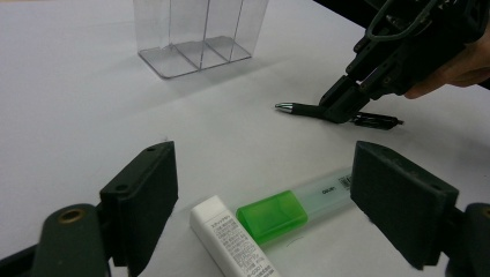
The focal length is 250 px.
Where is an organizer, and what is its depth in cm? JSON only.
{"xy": [198, 34], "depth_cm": 23.6}
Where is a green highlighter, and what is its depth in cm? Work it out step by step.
Pixel: (269, 217)
Opposite edges: (292, 189), (305, 223)
Size in the image = √((305 − 292)² + (223 − 189)²) = 36 px
Real size ≈ 2.3 cm
Distance from the camera = focal length × real size ÷ size in the image = 250 × 2.3 ÷ 36 = 16.0 cm
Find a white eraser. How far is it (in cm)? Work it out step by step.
Pixel: (240, 259)
Opposite edges: (214, 258), (247, 233)
Size in the image = √((247 − 214)² + (258 − 233)²) = 41 px
Real size ≈ 2.2 cm
Distance from the camera = focal length × real size ÷ size in the image = 250 × 2.2 ÷ 41 = 13.4 cm
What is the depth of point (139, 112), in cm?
21.0
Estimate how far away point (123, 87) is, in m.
0.228
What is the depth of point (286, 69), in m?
0.320
